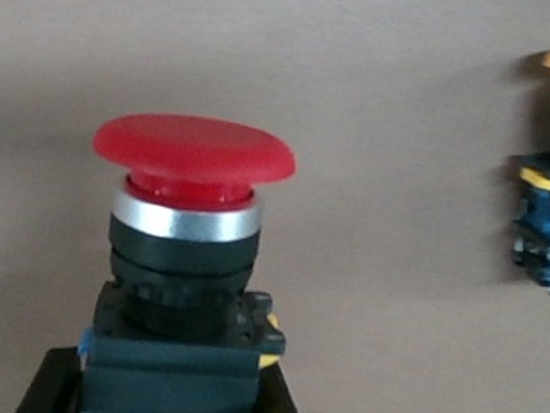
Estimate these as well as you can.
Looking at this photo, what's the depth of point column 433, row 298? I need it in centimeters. 25.2 centimeters
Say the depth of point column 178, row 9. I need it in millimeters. 216 millimeters
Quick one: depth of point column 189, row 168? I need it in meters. 0.117 meters
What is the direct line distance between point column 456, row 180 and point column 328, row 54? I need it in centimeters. 6.2 centimeters
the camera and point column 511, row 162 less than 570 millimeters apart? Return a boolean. true
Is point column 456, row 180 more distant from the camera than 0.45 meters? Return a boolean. false
